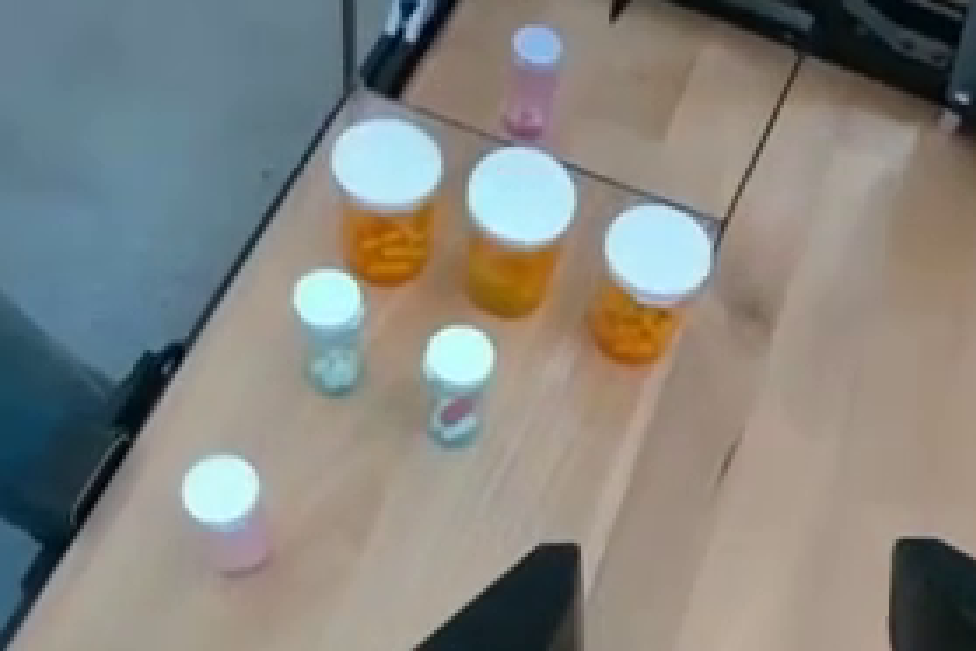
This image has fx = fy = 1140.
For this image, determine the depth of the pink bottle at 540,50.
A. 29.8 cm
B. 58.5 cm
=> B
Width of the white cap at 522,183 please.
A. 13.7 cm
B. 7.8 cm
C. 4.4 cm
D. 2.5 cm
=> C
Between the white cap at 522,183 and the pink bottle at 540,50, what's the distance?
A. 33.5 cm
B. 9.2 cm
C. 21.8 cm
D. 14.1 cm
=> D
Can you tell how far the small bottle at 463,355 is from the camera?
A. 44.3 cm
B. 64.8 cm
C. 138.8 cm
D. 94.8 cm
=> A
